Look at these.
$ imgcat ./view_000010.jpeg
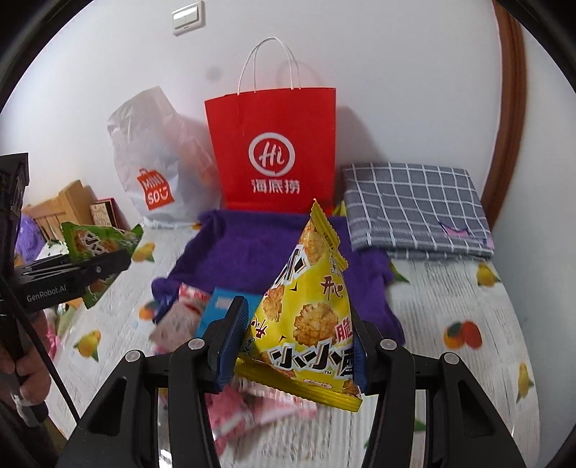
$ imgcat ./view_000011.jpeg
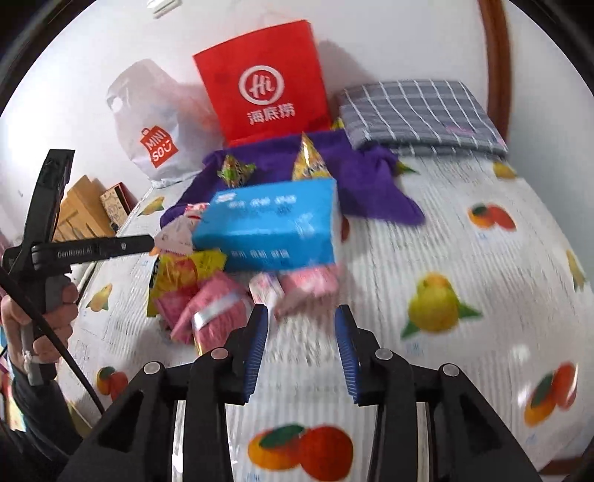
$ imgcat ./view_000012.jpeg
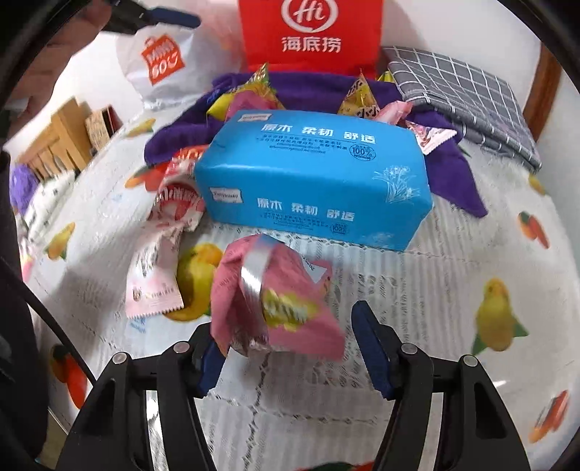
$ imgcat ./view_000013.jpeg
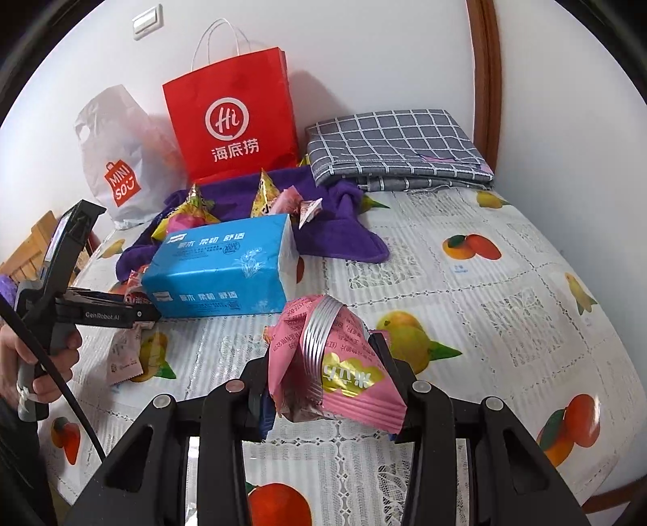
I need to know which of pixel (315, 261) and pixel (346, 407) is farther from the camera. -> pixel (315, 261)
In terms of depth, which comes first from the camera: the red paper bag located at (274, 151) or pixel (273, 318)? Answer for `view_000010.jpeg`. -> pixel (273, 318)
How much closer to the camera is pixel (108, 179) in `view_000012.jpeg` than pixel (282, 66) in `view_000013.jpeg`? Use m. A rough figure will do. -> 0.09 metres
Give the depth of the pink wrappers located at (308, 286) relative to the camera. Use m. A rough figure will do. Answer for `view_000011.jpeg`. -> 0.20 metres
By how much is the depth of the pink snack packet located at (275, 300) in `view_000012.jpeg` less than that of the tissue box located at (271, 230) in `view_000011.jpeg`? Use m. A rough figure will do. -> 0.13 metres
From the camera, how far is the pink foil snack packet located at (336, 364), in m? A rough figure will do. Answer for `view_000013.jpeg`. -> 0.07 metres
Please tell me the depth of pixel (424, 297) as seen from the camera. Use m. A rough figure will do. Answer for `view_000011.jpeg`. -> 0.19 metres
